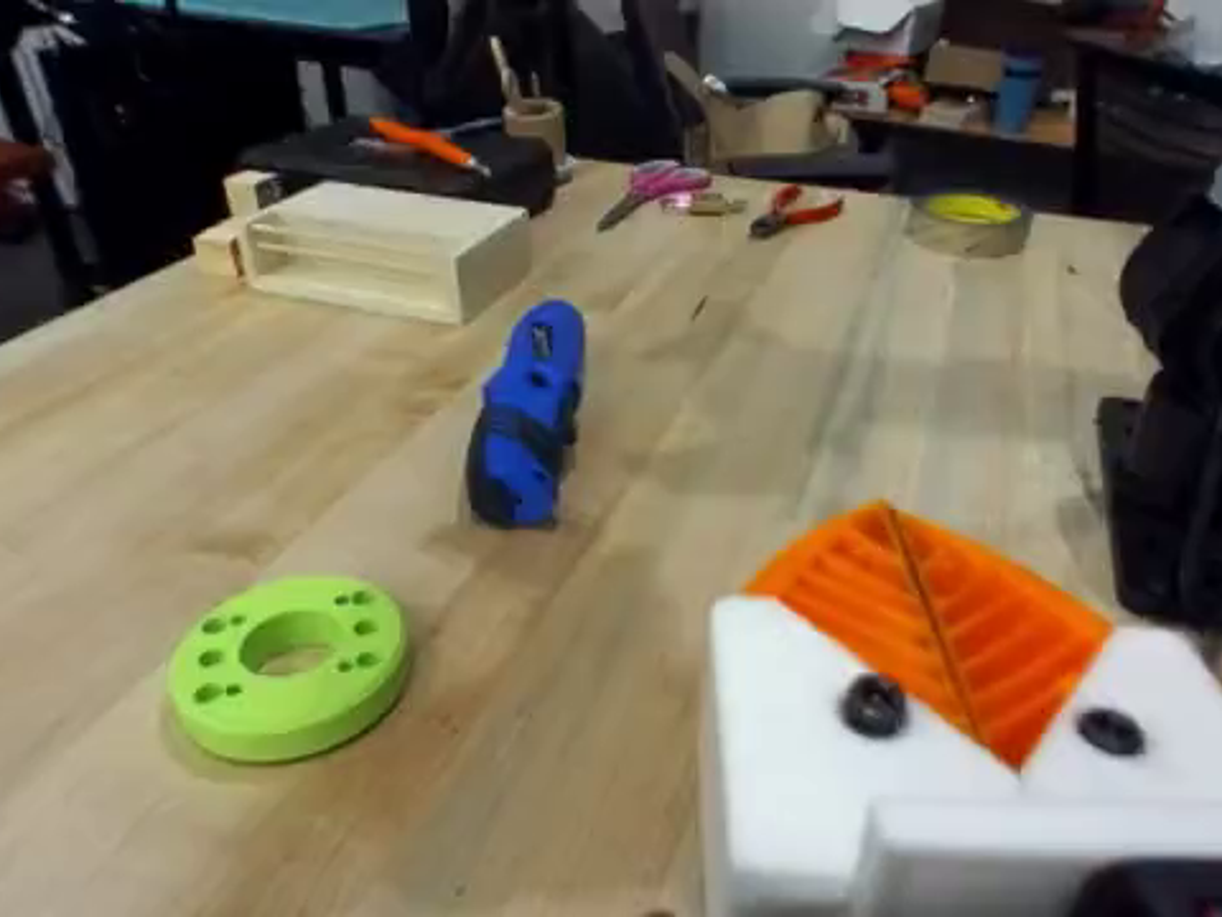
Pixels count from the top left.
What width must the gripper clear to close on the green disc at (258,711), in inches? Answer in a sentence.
The estimated width of the green disc at (258,711) is 3.5 inches.

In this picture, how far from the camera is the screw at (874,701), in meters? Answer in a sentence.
Along the camera's viewing axis, the screw at (874,701) is 0.113 meters out.

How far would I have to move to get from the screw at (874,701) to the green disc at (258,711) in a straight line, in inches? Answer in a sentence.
The direct distance between the screw at (874,701) and the green disc at (258,711) works out to 11.4 inches.

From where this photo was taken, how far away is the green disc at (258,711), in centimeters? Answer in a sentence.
The distance from the camera to the green disc at (258,711) is 33.5 centimeters.

